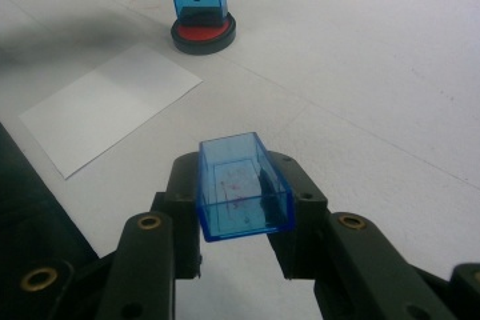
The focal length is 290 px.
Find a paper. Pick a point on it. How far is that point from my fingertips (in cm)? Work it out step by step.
Where the fingertips would meet: at (229, 176), depth ≈ 11.2 cm
Paper: at (83, 119), depth ≈ 26.4 cm
Forward = object depth − fingertip depth = 26.4 − 11.2 = 15.2 cm
Right of the fingertips ≈ -12.1 cm
Down from the fingertips ≈ -4.3 cm
Total distance = √(forward² + right² + down²) = √(15.2² + (-12.1)² + (-4.3)²) = 19.9 cm
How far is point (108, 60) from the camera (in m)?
0.310
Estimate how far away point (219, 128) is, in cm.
23.9
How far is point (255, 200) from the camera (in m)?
0.076
